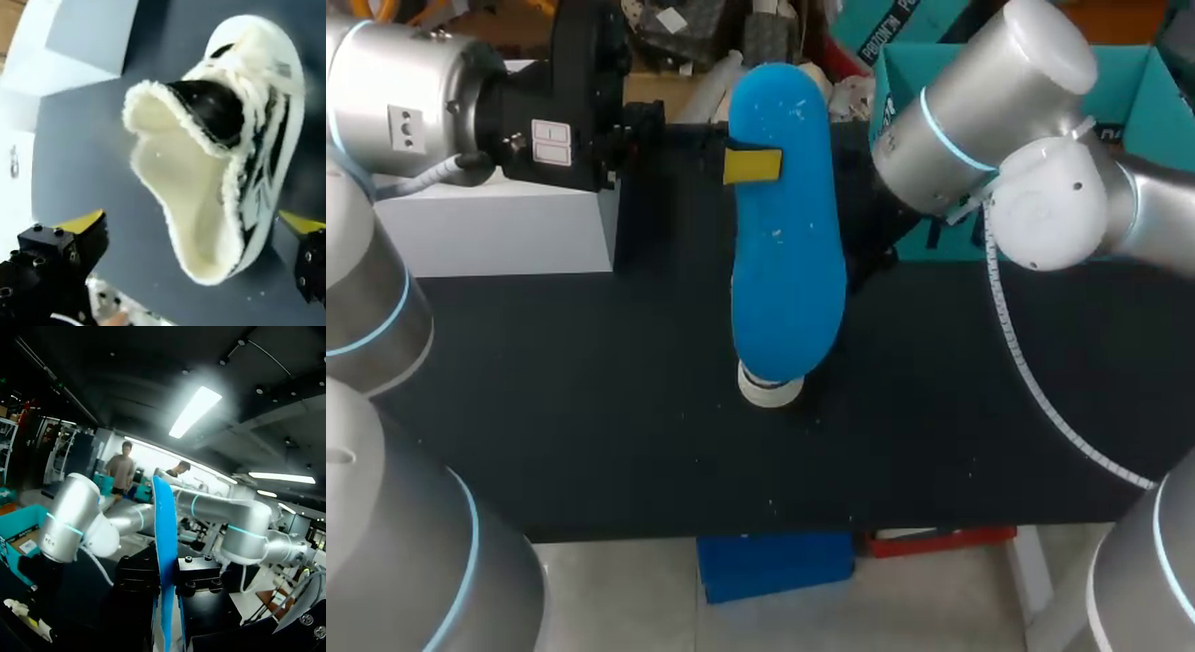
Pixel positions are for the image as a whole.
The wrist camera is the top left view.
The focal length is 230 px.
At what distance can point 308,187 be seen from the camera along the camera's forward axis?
17.7cm

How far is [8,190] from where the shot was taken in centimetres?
125.6

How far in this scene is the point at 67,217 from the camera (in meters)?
0.449

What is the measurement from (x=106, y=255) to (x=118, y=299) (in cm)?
143.6

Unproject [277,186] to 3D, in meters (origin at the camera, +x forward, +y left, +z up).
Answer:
(0.161, -0.088, -0.020)

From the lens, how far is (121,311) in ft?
4.716

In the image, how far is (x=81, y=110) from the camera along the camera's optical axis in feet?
1.366

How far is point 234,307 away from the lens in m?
0.218

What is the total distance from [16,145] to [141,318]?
1386 millimetres

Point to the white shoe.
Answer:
(230,161)

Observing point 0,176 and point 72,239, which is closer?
point 72,239

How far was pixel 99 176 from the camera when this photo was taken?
1.217 feet

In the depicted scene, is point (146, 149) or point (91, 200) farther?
point (91, 200)

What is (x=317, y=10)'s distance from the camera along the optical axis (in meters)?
0.158

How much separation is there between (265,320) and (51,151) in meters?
0.533

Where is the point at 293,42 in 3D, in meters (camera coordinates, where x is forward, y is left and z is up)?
(0.181, -0.132, 0.123)

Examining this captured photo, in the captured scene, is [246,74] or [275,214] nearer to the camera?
[246,74]

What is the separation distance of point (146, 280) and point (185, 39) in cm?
34.2
